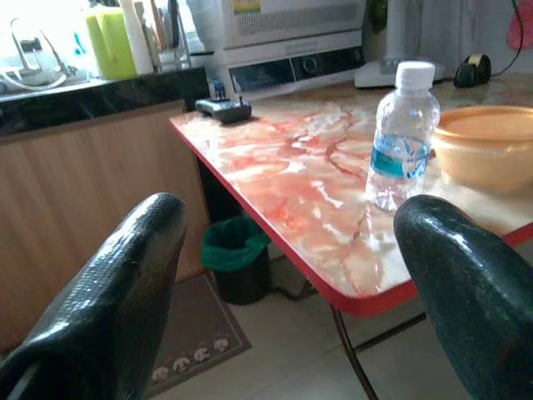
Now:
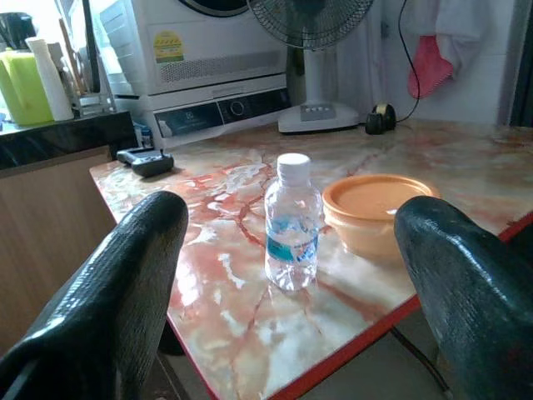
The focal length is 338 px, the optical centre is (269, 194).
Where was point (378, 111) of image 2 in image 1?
[471, 61]
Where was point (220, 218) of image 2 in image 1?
[307, 154]
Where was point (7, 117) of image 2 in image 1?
[95, 73]
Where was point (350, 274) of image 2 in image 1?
[456, 200]
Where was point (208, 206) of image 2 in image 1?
[293, 145]
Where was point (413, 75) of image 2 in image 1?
[515, 23]
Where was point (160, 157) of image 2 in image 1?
[239, 104]
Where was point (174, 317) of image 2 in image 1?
[277, 227]
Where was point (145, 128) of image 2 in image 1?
[218, 84]
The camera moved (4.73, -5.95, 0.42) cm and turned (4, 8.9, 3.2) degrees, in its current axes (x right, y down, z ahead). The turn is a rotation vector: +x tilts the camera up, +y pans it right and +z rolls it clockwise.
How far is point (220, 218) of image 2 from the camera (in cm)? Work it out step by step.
In image 1: (307, 154)
Lens distortion: small
Without the rotation = (307, 154) rotated by (-4, -8.9, -3.2) degrees = (253, 177)
Shift in y = 177 - 218 = -41 px
Pixels from centre = 177 - 194 = -17 px
Depth = (focal length * move down - pixels from centre * move ahead) / shift = (338 * (-5.95) - (-17) * 0.42) / (-41) = (-2011.1 - (-7.14)) / (-41) = -2003.96 / (-41) = 48.9 cm
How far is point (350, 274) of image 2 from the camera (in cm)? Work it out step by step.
In image 1: (456, 200)
Lens distortion: small
Without the rotation = (456, 200) rotated by (-4, -8.9, -3.2) degrees = (393, 214)
Shift in y = 214 - 274 = -60 px
Pixels from centre = 214 - 194 = 20 px
Depth = (focal length * move down - pixels from centre * move ahead) / shift = (338 * (-5.95) - 20 * 0.42) / (-60) = (-2011.1 - 8.4) / (-60) = -2019.5 / (-60) = 33.7 cm
